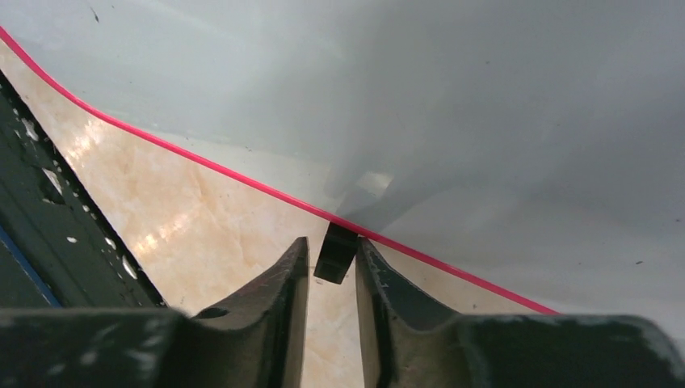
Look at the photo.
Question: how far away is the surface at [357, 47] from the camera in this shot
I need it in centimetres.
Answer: 15.0

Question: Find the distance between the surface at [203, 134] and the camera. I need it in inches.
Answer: 6.8

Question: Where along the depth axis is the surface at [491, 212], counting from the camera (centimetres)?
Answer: 15.5

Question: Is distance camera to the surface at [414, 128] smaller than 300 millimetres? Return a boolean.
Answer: true

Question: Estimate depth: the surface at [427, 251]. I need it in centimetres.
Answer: 16.6

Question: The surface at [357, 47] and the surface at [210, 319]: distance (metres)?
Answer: 0.126

